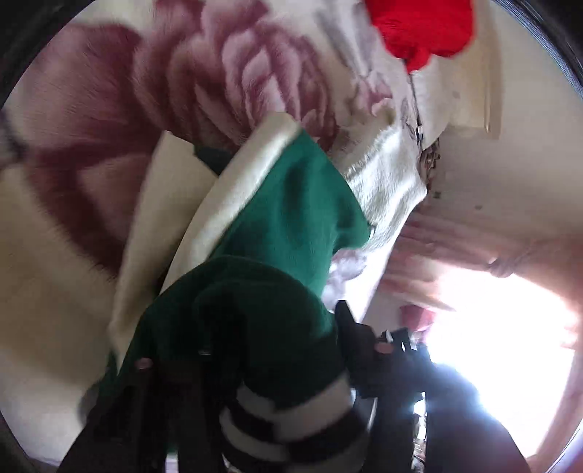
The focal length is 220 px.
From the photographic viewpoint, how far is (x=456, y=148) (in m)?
1.012

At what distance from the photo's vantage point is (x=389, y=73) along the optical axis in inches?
18.04

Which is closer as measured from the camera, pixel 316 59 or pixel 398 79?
pixel 316 59

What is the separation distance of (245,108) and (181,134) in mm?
70

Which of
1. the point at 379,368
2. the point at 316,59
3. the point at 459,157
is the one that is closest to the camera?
the point at 379,368

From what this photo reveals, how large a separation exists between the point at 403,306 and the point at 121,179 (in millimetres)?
1559

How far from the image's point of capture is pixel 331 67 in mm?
264

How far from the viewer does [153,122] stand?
119 mm

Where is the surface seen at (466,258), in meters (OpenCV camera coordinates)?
(1.225, 0.096, 1.260)

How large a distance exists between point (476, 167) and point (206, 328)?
1612 millimetres

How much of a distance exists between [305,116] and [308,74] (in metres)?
0.061

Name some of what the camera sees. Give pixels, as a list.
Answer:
- cream blanket (109, 108)
- black-and-white striped cuff (287, 418)

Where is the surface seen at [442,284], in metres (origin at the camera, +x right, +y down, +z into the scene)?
(0.995, 0.266, 1.258)

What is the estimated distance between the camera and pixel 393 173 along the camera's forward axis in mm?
338

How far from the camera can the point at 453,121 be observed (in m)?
0.889

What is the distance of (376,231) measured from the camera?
1.215 feet

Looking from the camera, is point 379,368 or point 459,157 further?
point 459,157

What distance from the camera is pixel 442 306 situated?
3.968 feet
